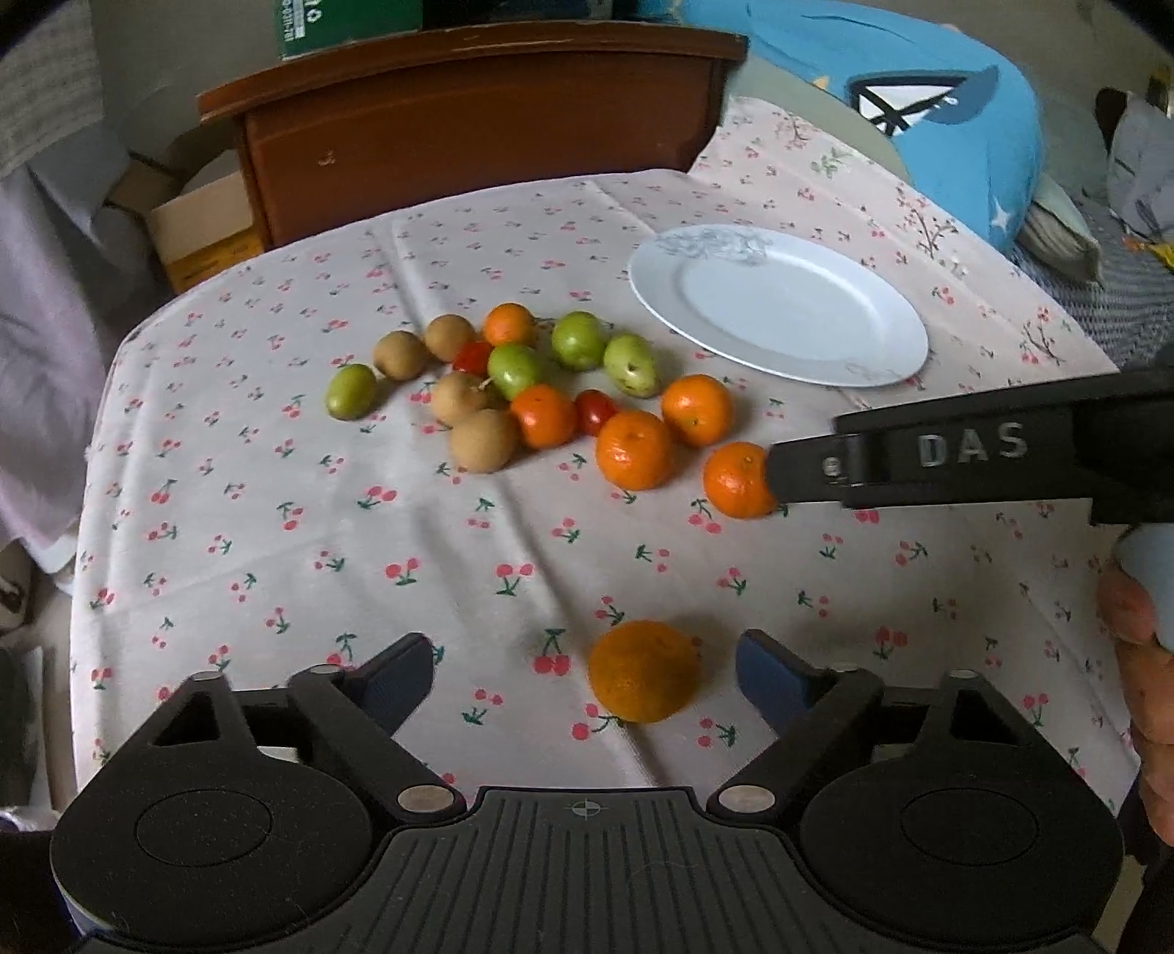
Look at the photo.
From where the camera stands, is the lone orange at (x=644, y=680) or the white plate at (x=777, y=309) closer? Answer: the lone orange
More than 20 mm wide: is that true of the lone orange at (x=644, y=680)? Answer: yep
Of the two, the cherry-print cloth at (x=293, y=529) and the wooden headboard at (x=469, y=118), which is closest to the camera? Answer: the cherry-print cloth
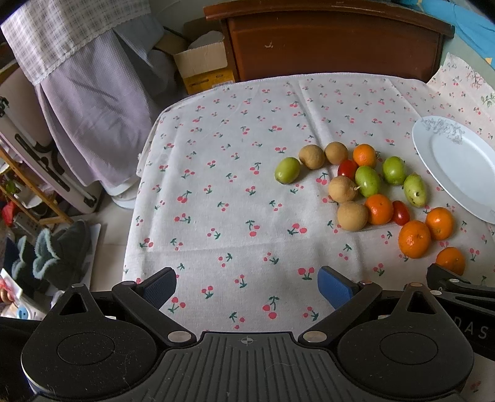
More than 10 mm wide: is that true of the lone green fruit at (x=287, y=169)? Answer: yep
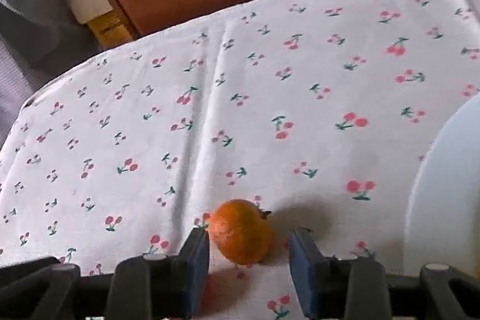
More than 47 mm wide: is that true of the orange at (x=241, y=231)? Answer: nope
